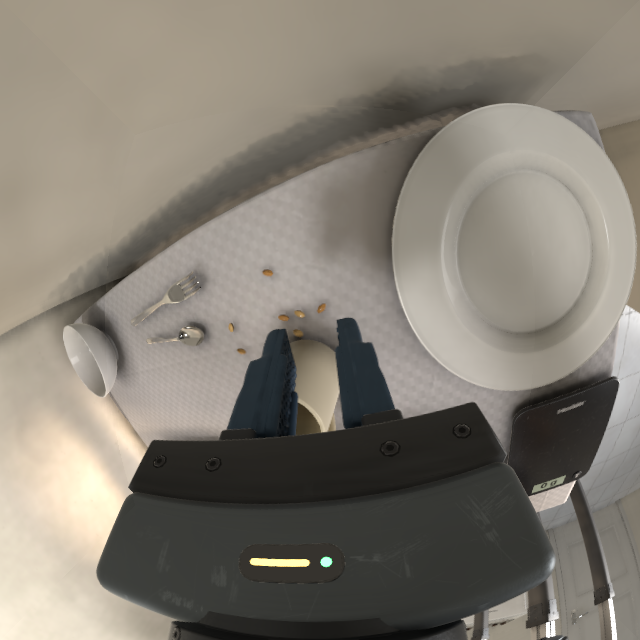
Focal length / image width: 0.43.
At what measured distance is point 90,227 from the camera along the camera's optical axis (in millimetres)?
220

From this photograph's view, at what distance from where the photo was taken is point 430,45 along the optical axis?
0.117 meters

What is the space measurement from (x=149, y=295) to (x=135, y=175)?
0.642ft

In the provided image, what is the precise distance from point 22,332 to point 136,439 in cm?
39.5

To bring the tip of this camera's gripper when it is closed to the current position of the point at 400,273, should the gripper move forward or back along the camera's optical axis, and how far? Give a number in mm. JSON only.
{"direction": "forward", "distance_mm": 63}

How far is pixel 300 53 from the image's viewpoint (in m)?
0.112

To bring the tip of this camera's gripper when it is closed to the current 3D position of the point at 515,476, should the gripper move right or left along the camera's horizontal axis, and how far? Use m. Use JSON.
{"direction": "right", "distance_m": 0.043}

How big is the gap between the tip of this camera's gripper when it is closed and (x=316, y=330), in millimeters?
133

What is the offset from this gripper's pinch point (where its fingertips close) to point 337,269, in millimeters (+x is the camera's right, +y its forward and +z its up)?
(19, 101, 62)

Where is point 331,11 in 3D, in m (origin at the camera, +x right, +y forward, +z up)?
(0.006, 0.076, 0.160)

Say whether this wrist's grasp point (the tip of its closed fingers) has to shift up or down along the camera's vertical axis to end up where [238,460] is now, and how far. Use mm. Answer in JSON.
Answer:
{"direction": "down", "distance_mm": 20}

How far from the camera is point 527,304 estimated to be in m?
0.209

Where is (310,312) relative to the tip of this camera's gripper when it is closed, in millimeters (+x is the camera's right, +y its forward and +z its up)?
(-7, 127, 22)

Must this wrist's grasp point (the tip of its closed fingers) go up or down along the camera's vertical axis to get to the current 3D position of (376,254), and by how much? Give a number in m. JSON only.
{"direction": "up", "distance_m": 0.073}

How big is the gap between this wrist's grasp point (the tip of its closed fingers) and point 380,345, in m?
0.137

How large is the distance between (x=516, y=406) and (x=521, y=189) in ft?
0.788

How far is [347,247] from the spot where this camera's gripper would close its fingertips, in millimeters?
124

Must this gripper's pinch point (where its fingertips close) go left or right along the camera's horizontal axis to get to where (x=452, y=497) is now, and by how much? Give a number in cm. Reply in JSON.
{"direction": "right", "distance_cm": 2.8}

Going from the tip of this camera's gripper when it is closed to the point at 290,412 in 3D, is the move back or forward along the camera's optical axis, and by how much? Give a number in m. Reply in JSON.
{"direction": "back", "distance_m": 0.034}

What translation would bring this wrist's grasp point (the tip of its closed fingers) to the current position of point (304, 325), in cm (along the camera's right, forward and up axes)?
(-1.4, 13.4, 0.8)
